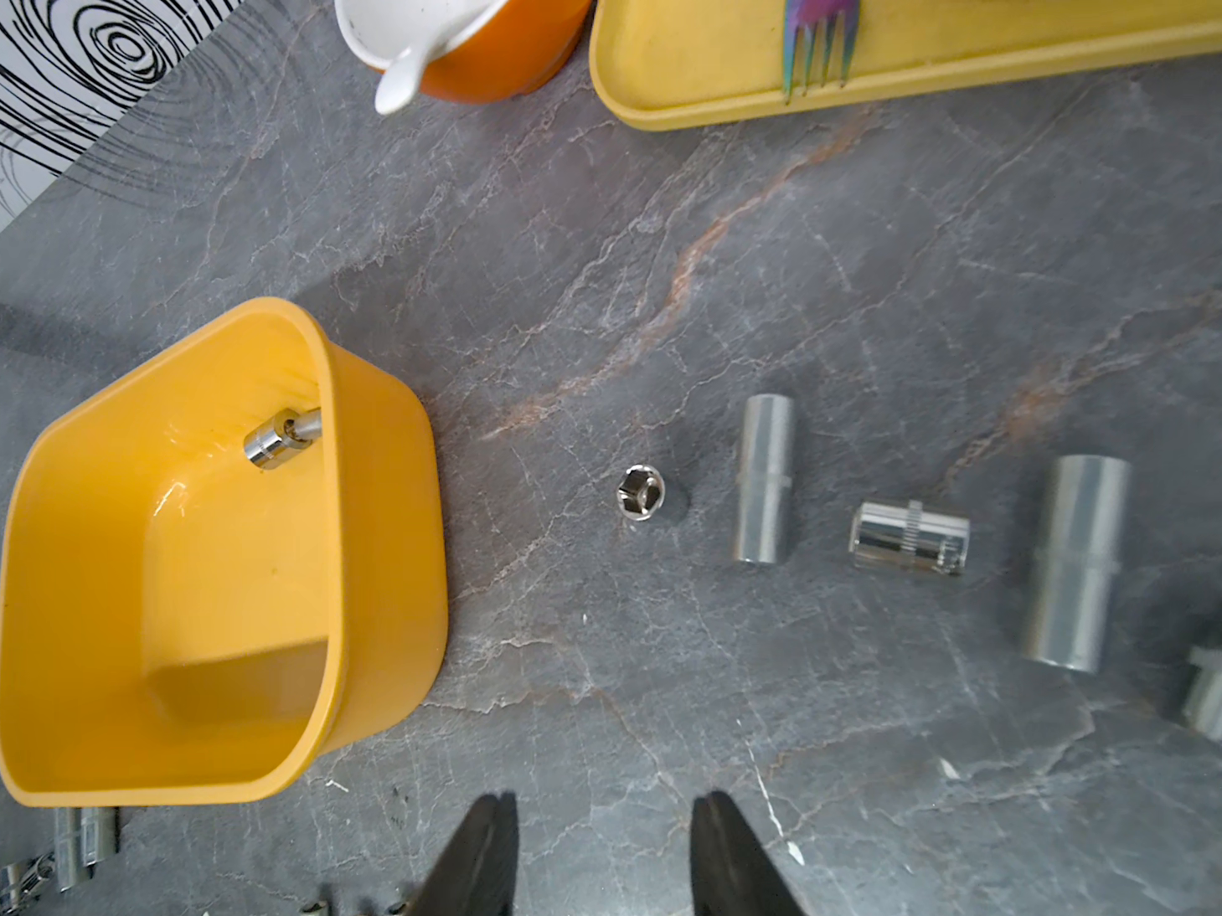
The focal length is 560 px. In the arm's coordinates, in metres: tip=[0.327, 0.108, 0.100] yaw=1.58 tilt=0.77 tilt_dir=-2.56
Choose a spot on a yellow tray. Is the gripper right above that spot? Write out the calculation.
Yellow tray: at (681, 57)
Spot straight below the gripper: (742, 721)
Gap right in the picture ≈ -0.013 m
Gap up in the picture ≈ 0.221 m
Picture right, in the arm's axes = (cos(yaw), sin(yaw)) = (cos(1.58), sin(1.58)) = (-0.009, 1.000)
Picture up, in the arm's axes = (-sin(yaw), cos(yaw)) = (-1.000, -0.009)
Move = gap right × picture right + gap up × picture up = -0.013 × (-0.009, 1.000) + 0.221 × (-1.000, -0.009) = (-0.221, -0.015) m
Goal = tip + move = (0.327, 0.108) + (-0.221, -0.015) = (0.106, 0.093) m
Distance to move = √((-0.221)² + (-0.015)²) = 0.222 m
Lined up (within 0.02 m)? 0.222 ≥ 0.02, so no
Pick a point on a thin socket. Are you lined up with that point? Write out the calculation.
Thin socket: at (765, 476)
Spot straight below the gripper: (742, 721)
Gap right in the picture ≈ 0.013 m
Gap up in the picture ≈ 0.069 m
Picture right, in the arm's axes = (cos(yaw), sin(yaw)) = (cos(1.58), sin(1.58)) = (-0.009, 1.000)
Picture up, in the arm's axes = (-sin(yaw), cos(yaw)) = (-1.000, -0.009)
Move = gap right × picture right + gap up × picture up = 0.013 × (-0.009, 1.000) + 0.069 × (-1.000, -0.009) = (-0.069, 0.012) m
Goal = tip + move = (0.327, 0.108) + (-0.069, 0.012) = (0.258, 0.120) m
Distance to move = √((-0.069)² + 0.012²) = 0.070 m
Lined up (within 0.02 m)? 0.070 ≥ 0.02, so no
